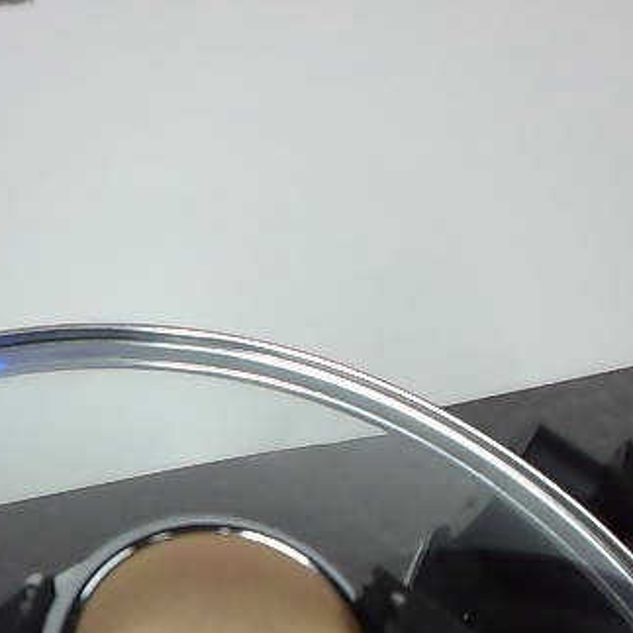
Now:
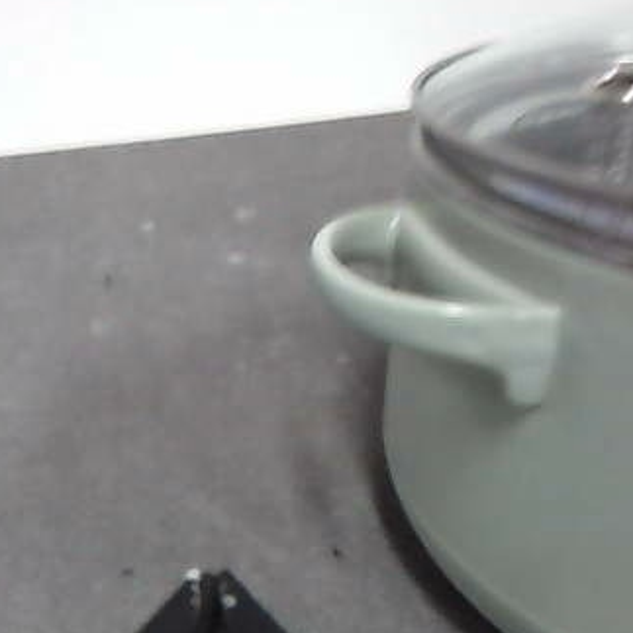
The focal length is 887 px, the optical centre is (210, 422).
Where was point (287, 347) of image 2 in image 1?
out of view
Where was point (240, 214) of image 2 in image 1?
hidden
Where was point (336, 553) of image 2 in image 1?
out of view
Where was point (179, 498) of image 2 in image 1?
out of view
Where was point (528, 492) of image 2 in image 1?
out of view
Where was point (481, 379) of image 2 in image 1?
out of view
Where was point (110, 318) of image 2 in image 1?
out of view
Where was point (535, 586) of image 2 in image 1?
out of view
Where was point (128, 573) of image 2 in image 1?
out of view
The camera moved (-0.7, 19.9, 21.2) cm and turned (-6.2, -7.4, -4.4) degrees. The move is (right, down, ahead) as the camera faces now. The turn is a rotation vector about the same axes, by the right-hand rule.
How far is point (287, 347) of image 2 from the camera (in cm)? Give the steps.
Match in image 1: out of view, so can't triangulate
Depth ≈ 42.6 cm
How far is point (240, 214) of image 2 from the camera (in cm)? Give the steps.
Match in image 1: hidden, so can't triangulate
Depth ≈ 57.5 cm
